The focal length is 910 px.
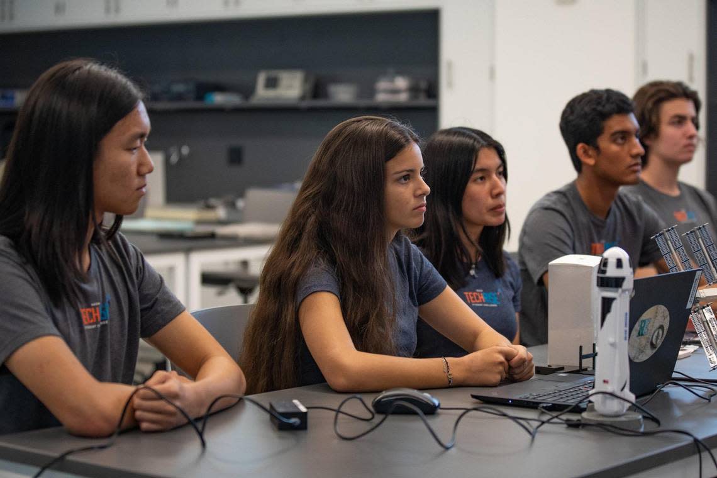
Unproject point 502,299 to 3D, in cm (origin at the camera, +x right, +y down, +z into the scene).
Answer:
(37, 16, 236)

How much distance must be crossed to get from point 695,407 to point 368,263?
649 millimetres

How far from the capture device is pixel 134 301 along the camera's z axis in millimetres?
1619

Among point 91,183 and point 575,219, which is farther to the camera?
point 575,219

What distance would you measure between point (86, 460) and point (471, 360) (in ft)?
2.45

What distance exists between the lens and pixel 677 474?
130cm

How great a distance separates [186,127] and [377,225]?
5247 millimetres

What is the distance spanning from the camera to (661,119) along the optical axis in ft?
11.3

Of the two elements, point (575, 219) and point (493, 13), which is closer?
point (575, 219)

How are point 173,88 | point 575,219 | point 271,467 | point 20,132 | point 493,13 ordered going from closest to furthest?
1. point 271,467
2. point 20,132
3. point 575,219
4. point 493,13
5. point 173,88

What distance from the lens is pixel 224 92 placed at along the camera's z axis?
6637mm

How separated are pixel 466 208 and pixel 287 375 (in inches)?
31.1

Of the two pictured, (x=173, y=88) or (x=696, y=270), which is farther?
(x=173, y=88)

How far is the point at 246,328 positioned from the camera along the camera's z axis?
1.89m

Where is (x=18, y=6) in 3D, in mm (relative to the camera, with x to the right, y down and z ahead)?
(-2553, -1745, 6848)

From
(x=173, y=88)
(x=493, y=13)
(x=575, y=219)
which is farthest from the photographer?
(x=173, y=88)

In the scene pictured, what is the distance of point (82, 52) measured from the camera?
7172mm

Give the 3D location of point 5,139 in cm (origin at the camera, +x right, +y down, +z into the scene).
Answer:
(-282, -79, 729)

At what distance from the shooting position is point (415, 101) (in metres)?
5.81

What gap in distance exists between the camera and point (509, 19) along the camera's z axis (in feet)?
16.7

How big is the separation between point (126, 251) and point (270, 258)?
0.97 feet

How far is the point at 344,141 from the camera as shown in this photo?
6.07 feet

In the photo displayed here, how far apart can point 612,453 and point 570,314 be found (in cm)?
63
